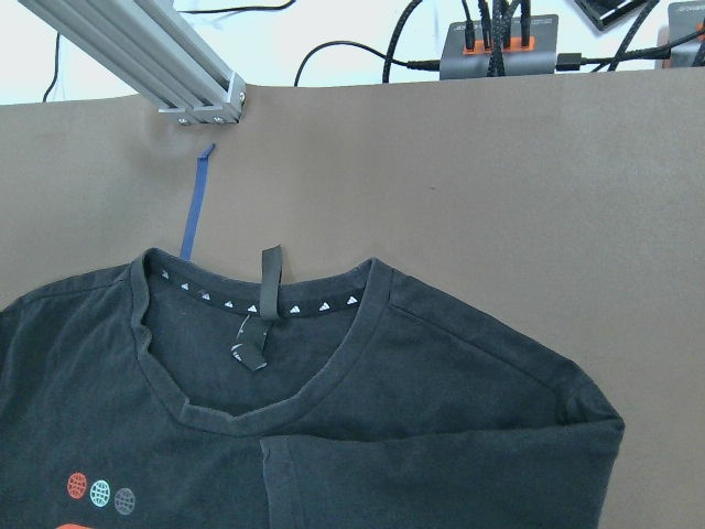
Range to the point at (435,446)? Around 291 mm.
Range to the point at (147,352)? Around 372 mm.
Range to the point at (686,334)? Around 275 mm.
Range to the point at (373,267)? Around 324 mm.
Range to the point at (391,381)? Around 314 mm.
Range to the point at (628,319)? Around 286 mm.
